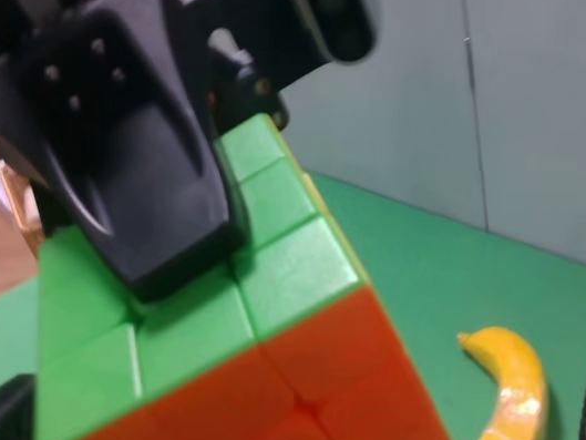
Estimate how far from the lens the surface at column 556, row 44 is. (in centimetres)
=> 45.3 centimetres.
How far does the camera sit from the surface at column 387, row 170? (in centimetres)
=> 65.5 centimetres.
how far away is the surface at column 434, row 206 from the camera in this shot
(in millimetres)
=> 633 millimetres.
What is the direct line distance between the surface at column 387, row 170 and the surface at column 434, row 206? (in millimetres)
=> 59 millimetres.
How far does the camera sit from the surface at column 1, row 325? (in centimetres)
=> 65.5 centimetres.
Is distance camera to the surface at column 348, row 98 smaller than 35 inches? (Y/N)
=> Y.
